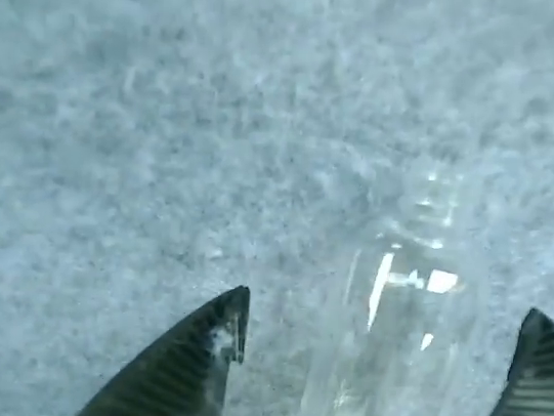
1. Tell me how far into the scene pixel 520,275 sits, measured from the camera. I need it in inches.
5.7
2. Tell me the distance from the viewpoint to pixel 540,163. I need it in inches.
5.3
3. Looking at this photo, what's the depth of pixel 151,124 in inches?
5.2
